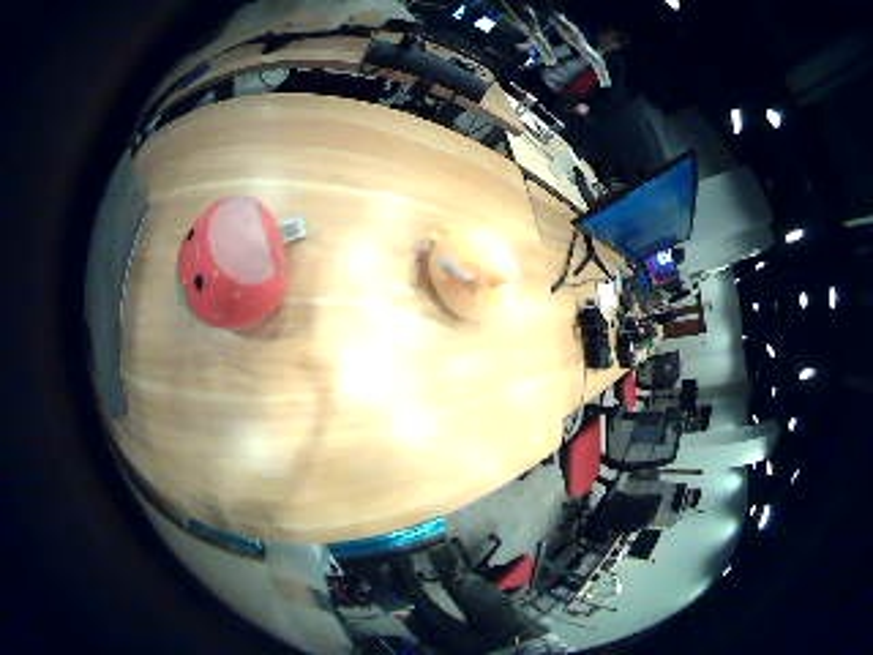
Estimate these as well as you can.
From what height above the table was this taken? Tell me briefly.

The camera is at 10.0 in.

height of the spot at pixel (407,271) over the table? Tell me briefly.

Its height is 0.0 in.

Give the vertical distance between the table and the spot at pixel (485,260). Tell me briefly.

It's 4.1 in up.

